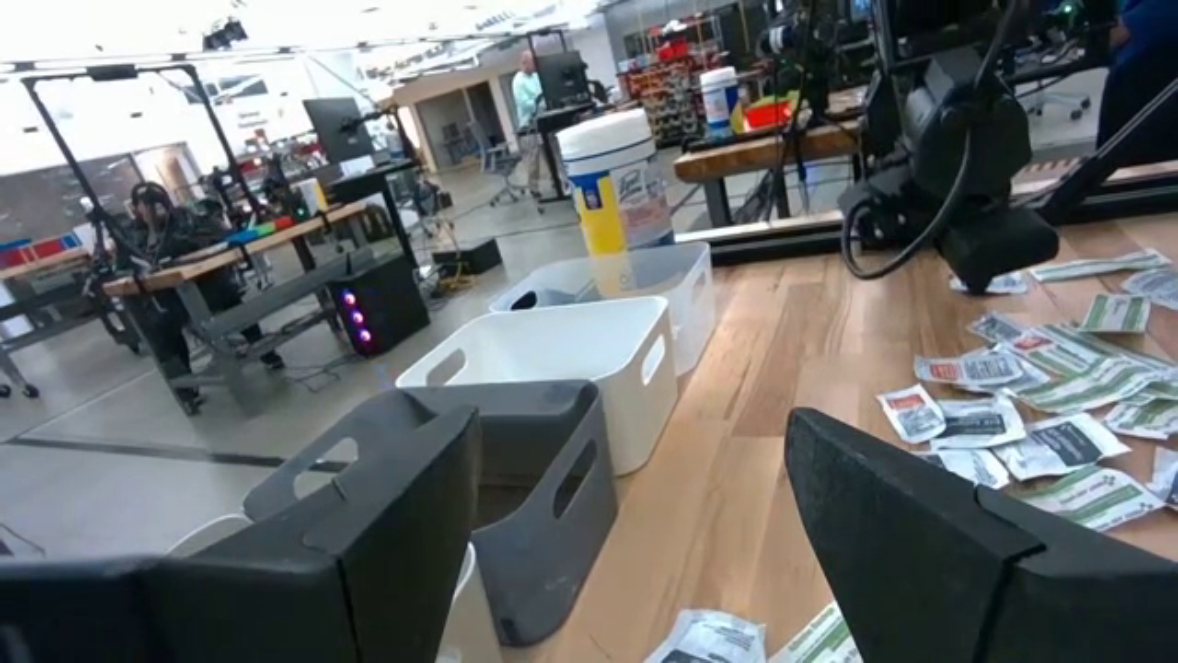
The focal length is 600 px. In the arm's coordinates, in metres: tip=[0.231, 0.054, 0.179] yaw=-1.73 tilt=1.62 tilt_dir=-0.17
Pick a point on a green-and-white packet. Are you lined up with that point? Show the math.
Green-and-white packet: at (1097, 498)
Going straight down, the gripper lands: below the picture
Error right in the picture: about 0.207 m
Error up in the picture: about 0.157 m
Picture right, in the arm's axes = (cos(yaw), sin(yaw)) = (cos(-1.73), sin(-1.73)) = (-0.159, -0.987)
Picture up, in the arm's axes = (-sin(yaw), cos(yaw)) = (0.987, -0.159)
Move = error right * picture right + error up * picture up = 0.207 * (-0.159, -0.987) + 0.157 * (0.987, -0.159) = (0.122, -0.229) m
New position = tip + move = (0.231, 0.054) + (0.122, -0.229) = (0.353, -0.175) m
Length of the move = sqrt(0.122^2 + (-0.229)^2) = 0.259 m
Lined up (within 0.02 m)? 0.259 >= 0.02, so no
